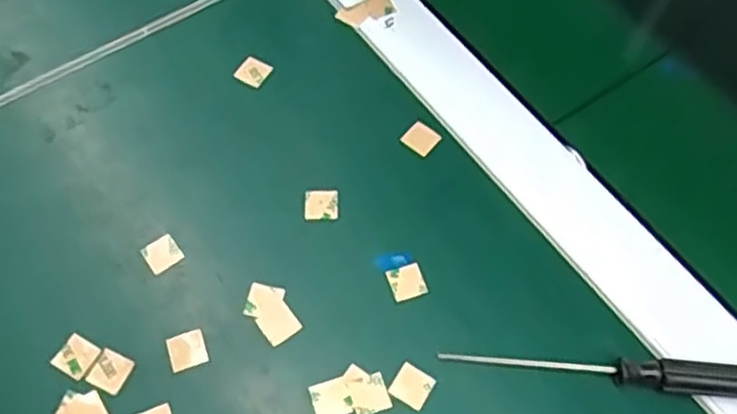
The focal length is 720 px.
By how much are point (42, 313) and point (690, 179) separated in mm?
336

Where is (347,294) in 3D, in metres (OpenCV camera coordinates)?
(-0.009, 0.039, 0.321)

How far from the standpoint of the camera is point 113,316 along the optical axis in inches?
12.37

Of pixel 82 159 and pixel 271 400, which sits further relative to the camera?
pixel 82 159

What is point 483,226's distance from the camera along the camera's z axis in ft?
1.127

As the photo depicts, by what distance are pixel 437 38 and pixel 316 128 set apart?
9.0 centimetres

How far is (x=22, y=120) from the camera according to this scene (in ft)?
1.181

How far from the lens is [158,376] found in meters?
0.302

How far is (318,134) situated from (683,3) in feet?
1.975

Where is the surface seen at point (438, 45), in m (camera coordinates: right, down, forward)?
(0.039, -0.090, 0.399)

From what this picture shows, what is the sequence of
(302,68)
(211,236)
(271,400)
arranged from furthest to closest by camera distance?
(302,68), (211,236), (271,400)

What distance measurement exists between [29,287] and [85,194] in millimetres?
49

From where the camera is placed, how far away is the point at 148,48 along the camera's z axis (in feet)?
1.268

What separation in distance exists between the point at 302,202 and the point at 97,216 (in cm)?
9.6

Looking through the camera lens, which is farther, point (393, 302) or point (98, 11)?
point (98, 11)

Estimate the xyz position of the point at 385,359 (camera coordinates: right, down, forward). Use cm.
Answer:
(0.7, 6.5, 30.8)

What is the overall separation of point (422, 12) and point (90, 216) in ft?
0.678

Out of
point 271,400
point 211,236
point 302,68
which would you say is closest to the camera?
point 271,400

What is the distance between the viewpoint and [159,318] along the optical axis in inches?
12.30

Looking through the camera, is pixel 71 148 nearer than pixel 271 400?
No

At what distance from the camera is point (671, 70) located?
394 mm

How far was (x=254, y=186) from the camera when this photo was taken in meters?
0.344

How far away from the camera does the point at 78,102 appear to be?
1.192 feet
